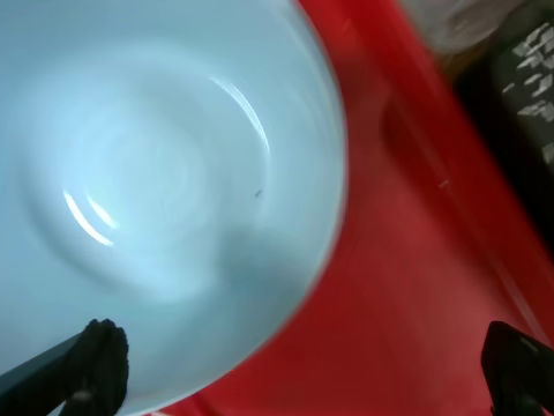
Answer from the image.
Give me the fingertip distance to the red tray @ (441, 267). (Unit: mm) Answer: 95
